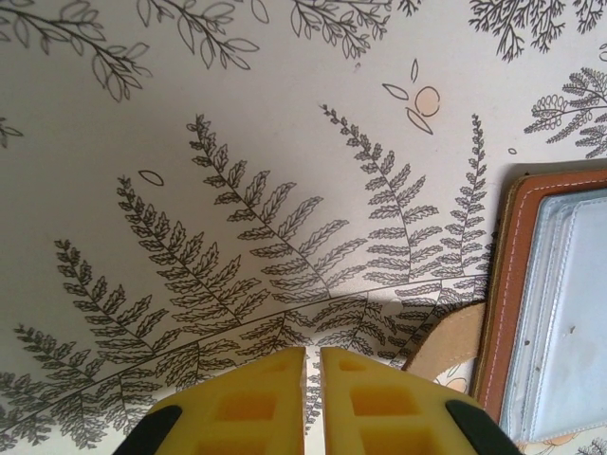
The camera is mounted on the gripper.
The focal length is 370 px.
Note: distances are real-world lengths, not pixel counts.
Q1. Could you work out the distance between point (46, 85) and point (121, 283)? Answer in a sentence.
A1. A straight line from point (46, 85) to point (121, 283) would be 4 cm long.

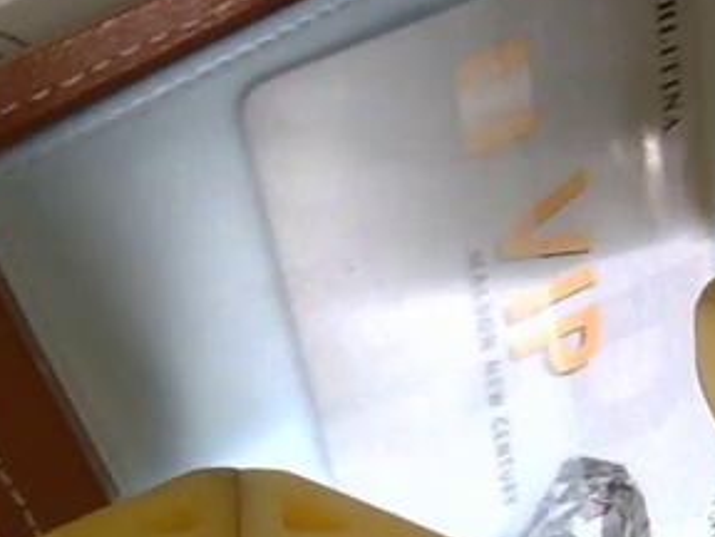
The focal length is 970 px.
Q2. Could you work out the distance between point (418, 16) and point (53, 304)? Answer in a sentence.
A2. A straight line from point (418, 16) to point (53, 304) would be 4 cm long.

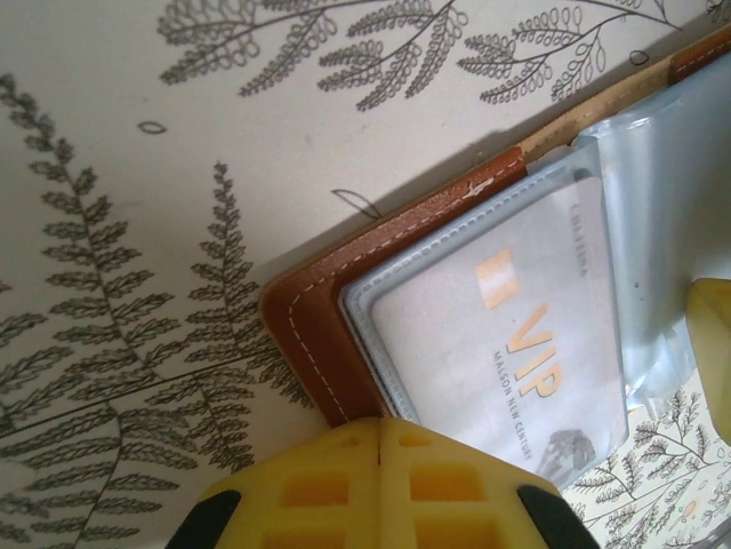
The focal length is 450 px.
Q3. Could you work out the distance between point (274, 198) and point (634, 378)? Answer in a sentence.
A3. A straight line from point (274, 198) to point (634, 378) would be 12 cm long.

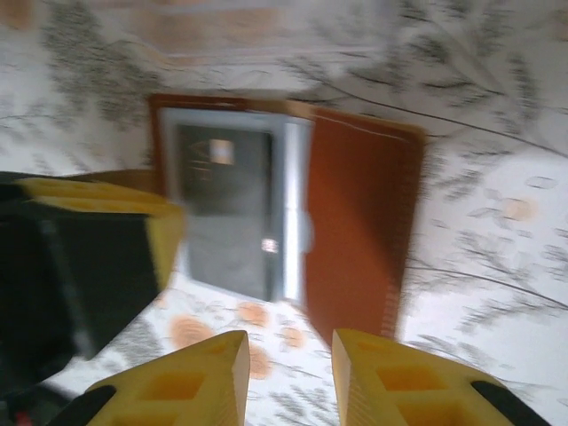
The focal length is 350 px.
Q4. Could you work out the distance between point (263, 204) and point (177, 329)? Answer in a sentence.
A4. A straight line from point (263, 204) to point (177, 329) would be 13 cm long.

